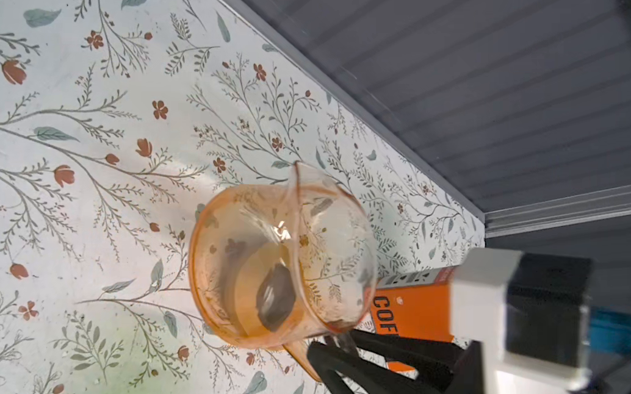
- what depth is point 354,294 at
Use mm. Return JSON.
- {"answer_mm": 233}
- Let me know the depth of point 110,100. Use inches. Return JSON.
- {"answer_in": 13.0}
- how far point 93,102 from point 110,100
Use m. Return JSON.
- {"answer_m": 0.016}
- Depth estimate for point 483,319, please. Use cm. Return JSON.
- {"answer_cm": 17.7}
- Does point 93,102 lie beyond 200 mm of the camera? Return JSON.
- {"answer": true}
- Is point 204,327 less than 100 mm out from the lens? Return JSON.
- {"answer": false}
